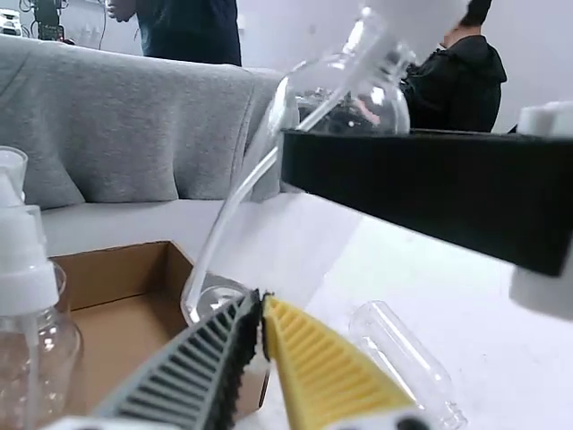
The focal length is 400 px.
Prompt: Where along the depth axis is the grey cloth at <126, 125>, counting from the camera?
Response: In this image, the depth of the grey cloth at <126, 125> is roughly 439 millimeters.

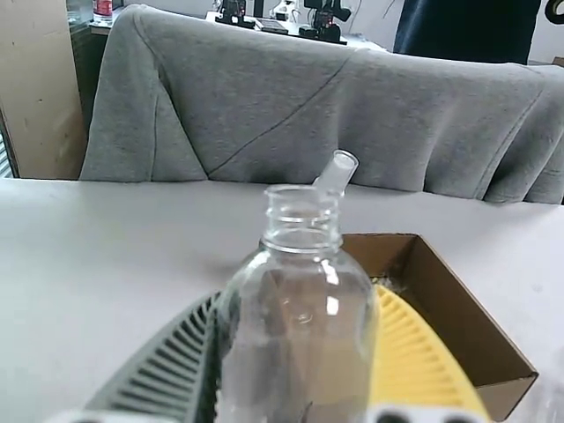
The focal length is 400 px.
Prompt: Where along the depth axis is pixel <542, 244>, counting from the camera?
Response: In this image, the depth of pixel <542, 244> is roughly 484 millimeters.

